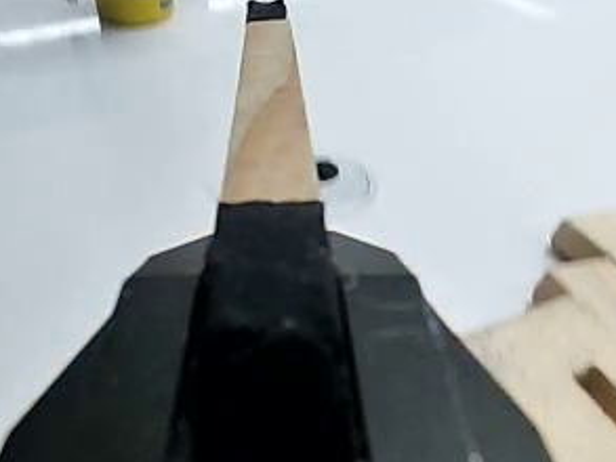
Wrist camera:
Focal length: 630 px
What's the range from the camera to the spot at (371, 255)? 3.3 in.
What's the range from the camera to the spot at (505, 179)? 15.1 in.
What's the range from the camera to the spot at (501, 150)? 16.1 in.
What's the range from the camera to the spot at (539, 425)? 9.1 in.
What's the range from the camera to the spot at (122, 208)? 13.5 in.
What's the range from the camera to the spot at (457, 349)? 2.8 in.
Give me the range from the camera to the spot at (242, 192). 3.5 in.
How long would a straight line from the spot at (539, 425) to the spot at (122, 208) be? 9.0 in.
